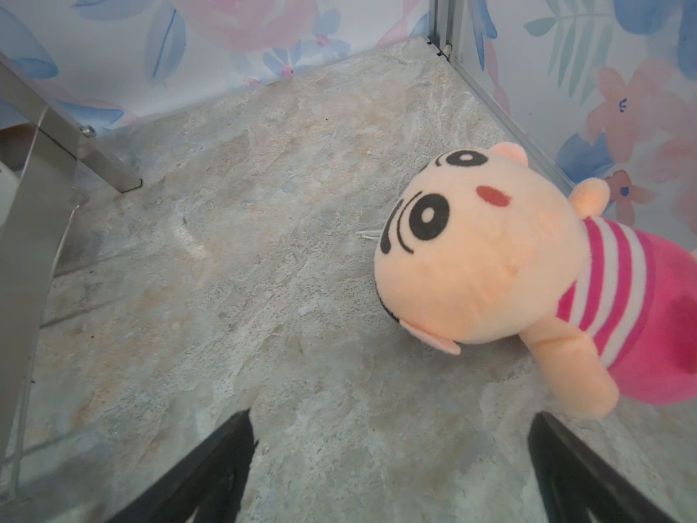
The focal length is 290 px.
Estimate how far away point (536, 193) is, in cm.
14.0
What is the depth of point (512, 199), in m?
0.134
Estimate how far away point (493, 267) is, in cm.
12.7
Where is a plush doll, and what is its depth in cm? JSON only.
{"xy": [500, 258], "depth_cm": 12.7}
